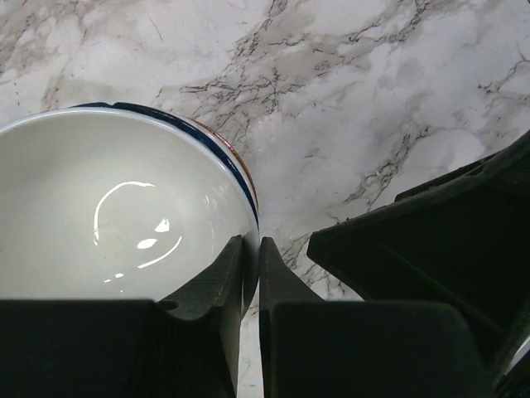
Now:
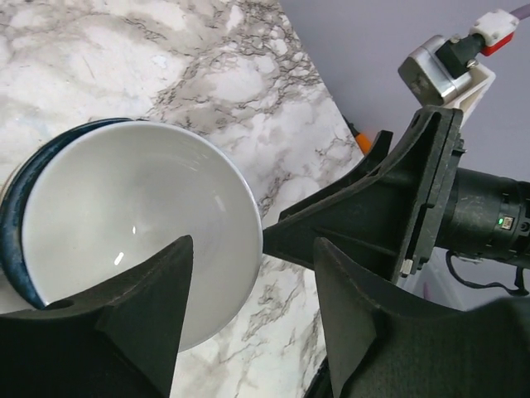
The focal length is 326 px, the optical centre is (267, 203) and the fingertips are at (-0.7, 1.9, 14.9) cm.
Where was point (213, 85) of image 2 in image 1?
[310, 17]
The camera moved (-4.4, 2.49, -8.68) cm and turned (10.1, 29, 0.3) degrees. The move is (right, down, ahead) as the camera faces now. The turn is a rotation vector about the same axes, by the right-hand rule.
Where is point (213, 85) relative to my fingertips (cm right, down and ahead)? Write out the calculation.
Same point in image 1: (310, 17)
Lens distortion: small
Without the rotation = (310, 17) rotated by (-10.1, -29, -0.3) degrees = (141, 79)
Shift in x = 141 − 213 = -72 px
Pixels from centre = 141 − 267 = -126 px
Depth = (focal length × move right − pixels from centre × move ahead) / shift = (326 × (-4.4) − (-126) × (-8.68)) / (-72) = (-1434.4 − 1093.68) / (-72) = -2528.08 / (-72) = 35.1 cm
Right of the camera = (x − centre x) × depth / focal length = (213 − 267) × 35.1 / 326 = -5.8 cm
Down from the camera = (y − centre y) × depth / focal length = (85 − 203) × 35.1 / 326 = -12.7 cm
Offset = (right, down, depth) − fingertips = (-5.8, -12.7, 35.1) − (-0.7, 1.9, 14.9) = (-5.1, -14.6, 20.2) cm
If I closed now, would that point be between the fingertips? no
